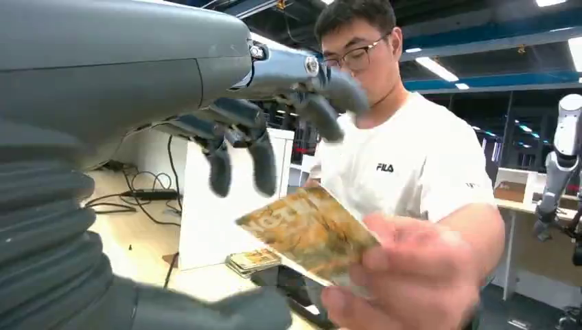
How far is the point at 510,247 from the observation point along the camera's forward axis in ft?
7.006

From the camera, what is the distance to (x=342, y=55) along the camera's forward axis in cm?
60.8

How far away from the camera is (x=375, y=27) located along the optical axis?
0.582 meters

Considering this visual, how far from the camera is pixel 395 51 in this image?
2.054 ft

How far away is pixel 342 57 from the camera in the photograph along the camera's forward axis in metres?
0.610

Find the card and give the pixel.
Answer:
(309, 234)

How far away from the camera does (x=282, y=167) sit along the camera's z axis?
570 mm
